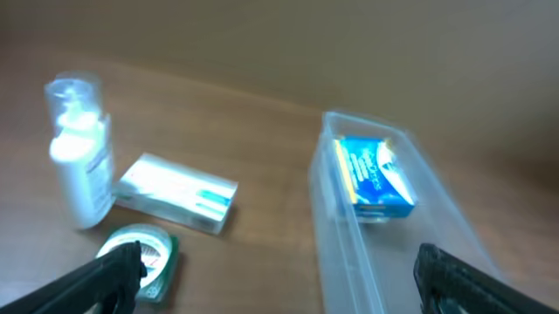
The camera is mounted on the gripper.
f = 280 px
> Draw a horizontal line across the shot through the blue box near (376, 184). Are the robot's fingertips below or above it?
below
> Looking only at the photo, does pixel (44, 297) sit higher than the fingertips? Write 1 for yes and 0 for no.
0
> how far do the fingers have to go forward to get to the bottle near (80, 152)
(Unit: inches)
5.3 inches
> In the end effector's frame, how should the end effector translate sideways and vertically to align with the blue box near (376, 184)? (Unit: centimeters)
right by 11.2 centimeters; down by 10.2 centimeters
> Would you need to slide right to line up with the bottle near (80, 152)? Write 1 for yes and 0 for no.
0
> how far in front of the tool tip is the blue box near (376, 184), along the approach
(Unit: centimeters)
21.4 centimeters
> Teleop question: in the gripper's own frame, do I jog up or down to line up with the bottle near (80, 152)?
down
